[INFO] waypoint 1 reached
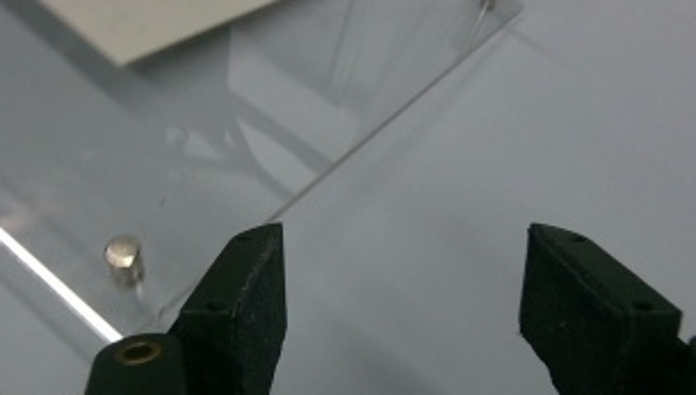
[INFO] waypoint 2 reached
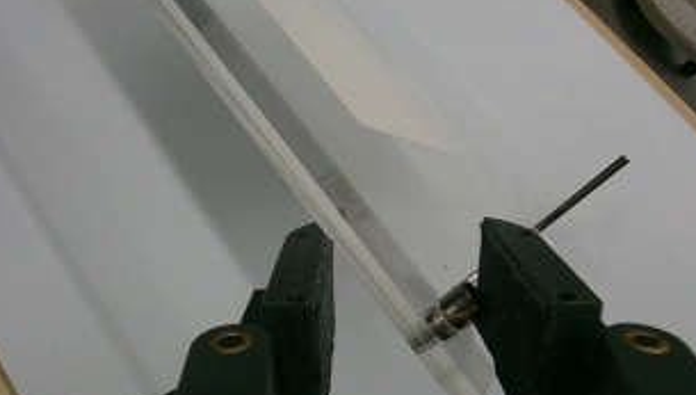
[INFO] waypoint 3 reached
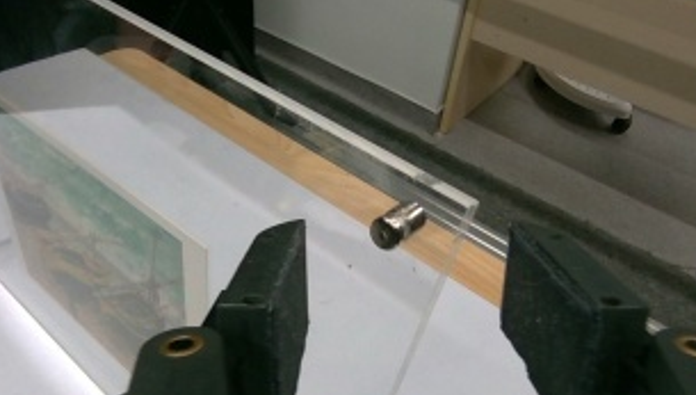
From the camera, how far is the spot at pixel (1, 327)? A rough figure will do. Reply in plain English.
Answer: The camera is separated from the spot at pixel (1, 327) by 33 cm.
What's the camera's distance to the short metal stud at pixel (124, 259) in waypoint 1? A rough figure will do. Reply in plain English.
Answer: In camera coordinates, the short metal stud at pixel (124, 259) in waypoint 1 has a depth of 14 cm.
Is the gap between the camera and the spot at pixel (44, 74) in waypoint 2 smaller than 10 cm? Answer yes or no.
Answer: no
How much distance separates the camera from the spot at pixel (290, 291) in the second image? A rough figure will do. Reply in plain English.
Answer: The estimated depth of the spot at pixel (290, 291) in the second image from the camera is 8 cm.
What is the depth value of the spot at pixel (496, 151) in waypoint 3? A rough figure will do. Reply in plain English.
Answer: Judging by eye, the spot at pixel (496, 151) in waypoint 3 is 152 cm from the camera.
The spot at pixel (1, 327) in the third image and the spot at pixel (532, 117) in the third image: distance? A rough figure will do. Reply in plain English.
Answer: The real-world distance between the spot at pixel (1, 327) in the third image and the spot at pixel (532, 117) in the third image is approximately 163 cm.
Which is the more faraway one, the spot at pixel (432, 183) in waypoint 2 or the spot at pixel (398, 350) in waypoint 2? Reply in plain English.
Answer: Of the pair the spot at pixel (432, 183) in waypoint 2 and the spot at pixel (398, 350) in waypoint 2, the one farther out is the spot at pixel (432, 183) in waypoint 2.
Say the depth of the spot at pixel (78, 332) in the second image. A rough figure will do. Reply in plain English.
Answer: Relative to the camera, the spot at pixel (78, 332) in the second image sits at a depth of 21 cm.
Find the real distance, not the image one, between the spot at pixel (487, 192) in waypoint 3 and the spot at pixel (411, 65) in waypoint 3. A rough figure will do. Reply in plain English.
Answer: Measured point to point, the spot at pixel (487, 192) in waypoint 3 and the spot at pixel (411, 65) in waypoint 3 are 45 cm apart.
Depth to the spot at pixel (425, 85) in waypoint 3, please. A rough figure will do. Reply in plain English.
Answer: The depth of the spot at pixel (425, 85) in waypoint 3 is 152 cm.
